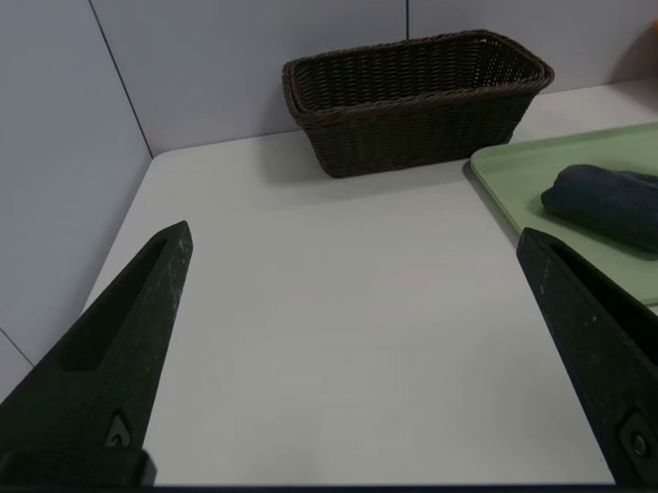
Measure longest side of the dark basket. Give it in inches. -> 11.0
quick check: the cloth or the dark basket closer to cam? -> cloth
